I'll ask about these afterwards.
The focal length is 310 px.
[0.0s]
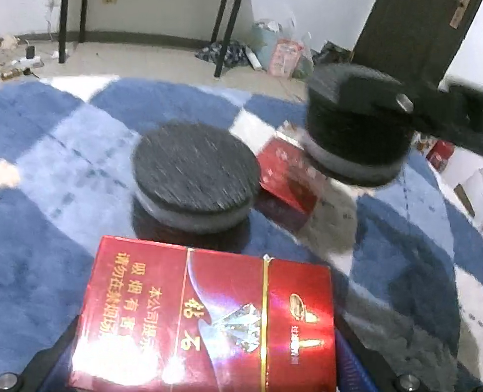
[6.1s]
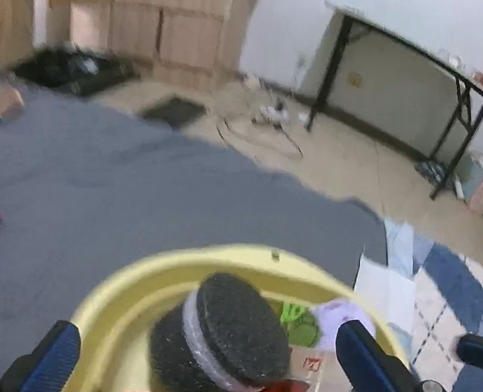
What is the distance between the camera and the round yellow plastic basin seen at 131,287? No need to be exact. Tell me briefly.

The depth is 8 inches.

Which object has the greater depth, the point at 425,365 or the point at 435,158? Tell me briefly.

Farther: the point at 435,158

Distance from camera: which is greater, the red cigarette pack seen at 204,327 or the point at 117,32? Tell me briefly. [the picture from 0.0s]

The more distant is the point at 117,32.

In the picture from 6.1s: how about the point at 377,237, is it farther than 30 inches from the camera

no

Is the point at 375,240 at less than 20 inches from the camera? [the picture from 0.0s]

yes

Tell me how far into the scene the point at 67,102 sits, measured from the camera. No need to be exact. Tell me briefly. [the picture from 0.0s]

Roughly 9 inches from the viewpoint.

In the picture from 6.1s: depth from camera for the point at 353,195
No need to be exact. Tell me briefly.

Somewhere near 54 inches.

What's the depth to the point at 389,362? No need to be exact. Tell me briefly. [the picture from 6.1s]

Close to 3 inches.

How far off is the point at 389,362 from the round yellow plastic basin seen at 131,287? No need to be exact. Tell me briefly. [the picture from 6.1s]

It comes to 7 inches.

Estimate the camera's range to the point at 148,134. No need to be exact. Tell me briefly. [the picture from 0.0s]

About 6 inches from the camera.

